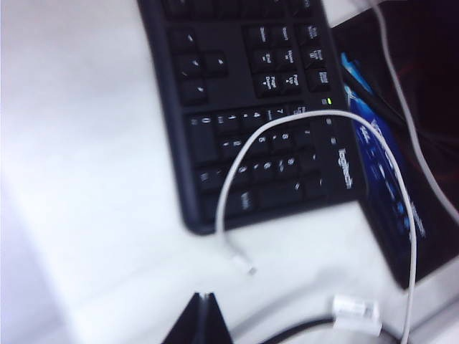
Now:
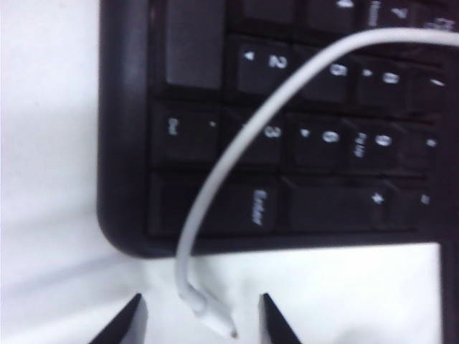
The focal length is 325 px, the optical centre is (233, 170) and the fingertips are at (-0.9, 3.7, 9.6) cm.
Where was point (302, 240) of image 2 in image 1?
[270, 212]
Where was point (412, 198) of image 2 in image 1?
[315, 182]
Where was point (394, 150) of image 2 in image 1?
[298, 164]
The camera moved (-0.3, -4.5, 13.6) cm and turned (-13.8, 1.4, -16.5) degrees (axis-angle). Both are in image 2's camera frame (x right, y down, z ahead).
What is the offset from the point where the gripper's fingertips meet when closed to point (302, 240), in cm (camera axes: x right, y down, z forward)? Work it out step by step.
Same point in image 1: (270, 212)
Lens distortion: small
Without the rotation = (270, 212) rotated by (13.8, -1.4, 16.5) degrees = (260, 142)
Shift in y = 142 - 240 = -98 px
Pixels from centre = 142 - 170 = -28 px
Depth = (focal length * move down - pixels from centre * move ahead) / shift = (325 * (-4.5) - (-28) * 13.6) / (-98) = (-1462.5 - (-380.8)) / (-98) = -1081.7 / (-98) = 11.0 cm
Right of the camera = (x - centre x) * depth / focal length = (302 - 233) * 11.0 / 325 = 2.3 cm
Down from the camera = (y - centre y) * depth / focal length = (240 - 170) * 11.0 / 325 = 2.4 cm
From the fingertips = (right, down, depth) - fingertips = (2.3, 2.4, 11.0) - (-0.9, 3.7, 9.6) = (3.2, -1.3, 1.4) cm
Between the fingers? no
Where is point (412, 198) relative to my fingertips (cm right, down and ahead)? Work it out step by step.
Same point in image 1: (315, 182)
Lens distortion: small
Without the rotation = (315, 182) rotated by (13.8, -1.4, 16.5) degrees = (312, 126)
Shift in x = 312 - 412 = -100 px
Pixels from centre = 312 - 233 = 79 px
Depth = (focal length * move right - pixels from centre * move ahead) / shift = (325 * (-0.3) - 79 * 13.6) / (-100) = (-97.5 - 1074.4) / (-100) = -1171.9 / (-100) = 11.7 cm
Right of the camera = (x - centre x) * depth / focal length = (412 - 233) * 11.7 / 325 = 6.4 cm
Down from the camera = (y - centre y) * depth / focal length = (198 - 170) * 11.7 / 325 = 1.0 cm
From the fingertips = (right, down, depth) - fingertips = (6.4, 1.0, 11.7) - (-0.9, 3.7, 9.6) = (7.3, -2.7, 2.1) cm
Between the fingers? no
